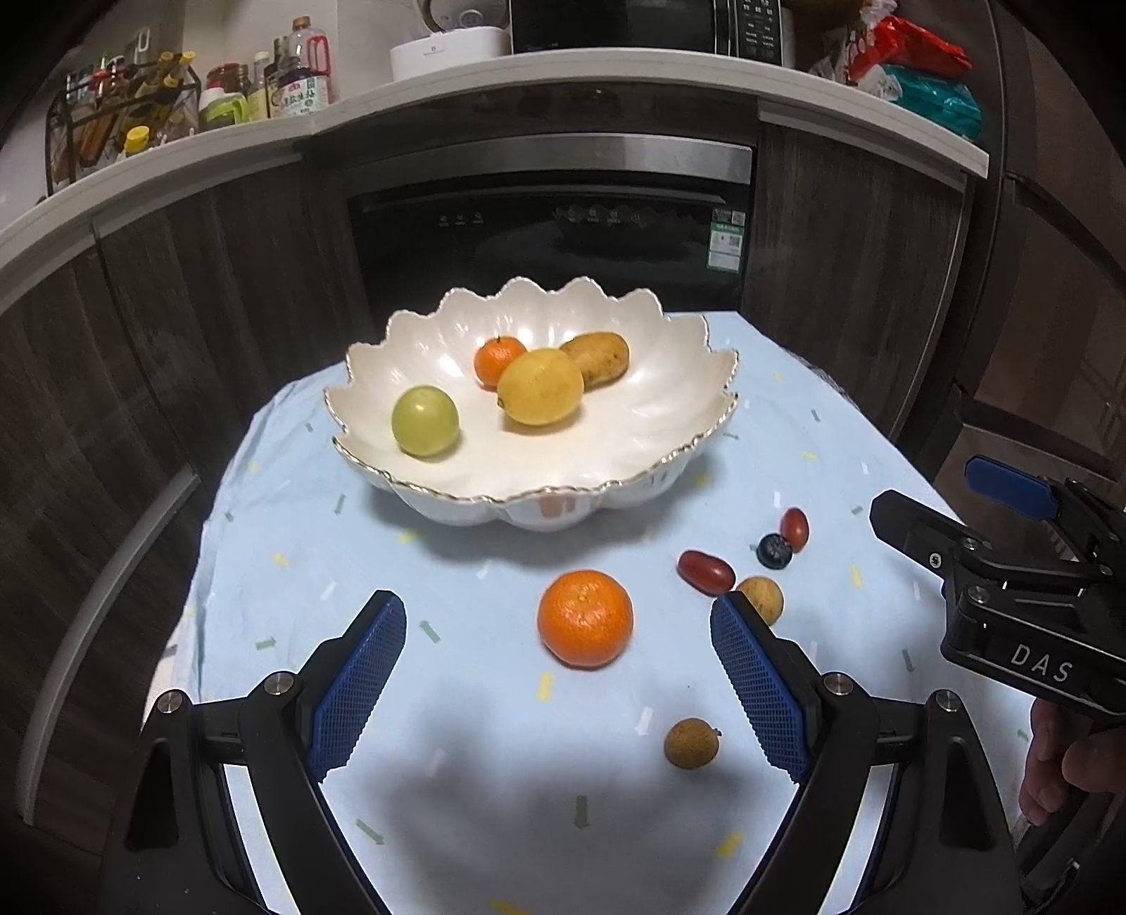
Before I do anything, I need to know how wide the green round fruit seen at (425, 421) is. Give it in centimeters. About 4.6 centimeters, judging by the image.
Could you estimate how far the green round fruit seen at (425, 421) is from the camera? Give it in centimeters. 27.3 centimeters.
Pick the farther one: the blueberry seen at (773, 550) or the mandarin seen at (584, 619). My answer is the blueberry.
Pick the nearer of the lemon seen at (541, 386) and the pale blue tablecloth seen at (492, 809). The pale blue tablecloth, I think.
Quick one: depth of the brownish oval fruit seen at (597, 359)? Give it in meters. Roughly 0.336 meters from the viewpoint.
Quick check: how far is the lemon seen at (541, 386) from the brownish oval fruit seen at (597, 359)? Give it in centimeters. About 7.5 centimeters.
